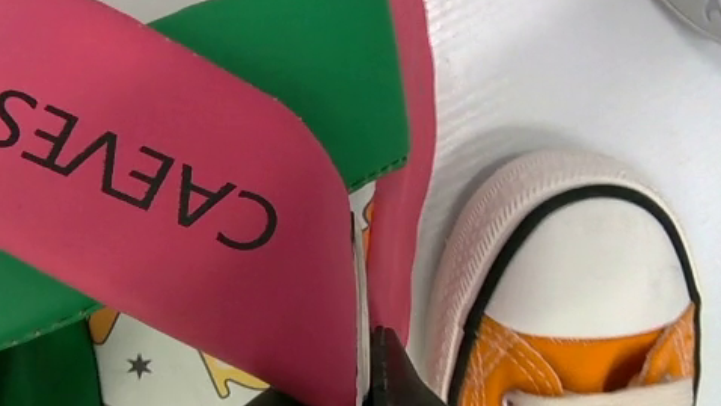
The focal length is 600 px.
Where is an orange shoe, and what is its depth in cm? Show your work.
Pixel: (563, 335)
Edges: (432, 298), (699, 298)
Size in pixels = 699 - 432 = 267 px
True size: about 7.9 cm
Distance from the camera = focal length * true size / size in pixels = 600 * 7.9 / 267 = 17.8 cm
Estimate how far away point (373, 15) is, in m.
0.115
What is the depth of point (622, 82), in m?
0.193
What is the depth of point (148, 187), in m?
0.094
